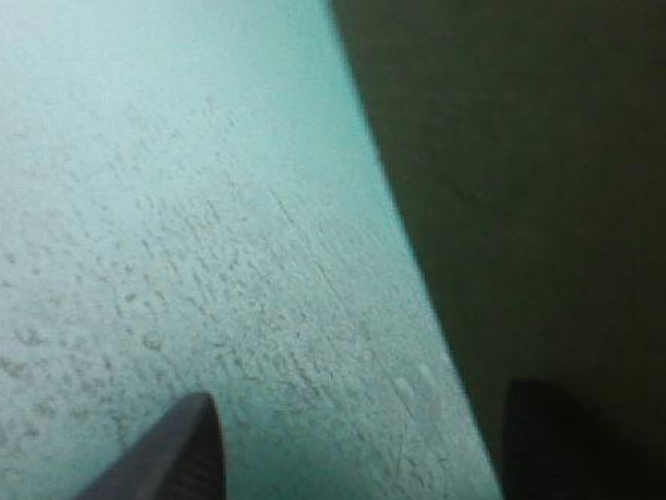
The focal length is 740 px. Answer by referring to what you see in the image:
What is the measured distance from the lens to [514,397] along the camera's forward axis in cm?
11.1

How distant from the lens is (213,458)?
11.0 centimetres

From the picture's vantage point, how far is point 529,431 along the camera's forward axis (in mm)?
103

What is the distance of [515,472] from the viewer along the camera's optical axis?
0.111 meters

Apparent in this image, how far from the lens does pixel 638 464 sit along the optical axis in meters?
0.091

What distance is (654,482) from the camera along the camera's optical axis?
0.278ft

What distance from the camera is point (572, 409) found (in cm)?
10.4

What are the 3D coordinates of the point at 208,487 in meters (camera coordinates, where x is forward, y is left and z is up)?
(0.108, 0.018, -0.034)

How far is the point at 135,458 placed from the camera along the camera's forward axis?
0.095m

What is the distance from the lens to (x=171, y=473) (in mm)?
92

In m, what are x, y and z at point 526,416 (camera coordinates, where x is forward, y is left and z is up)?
(0.105, -0.027, -0.024)
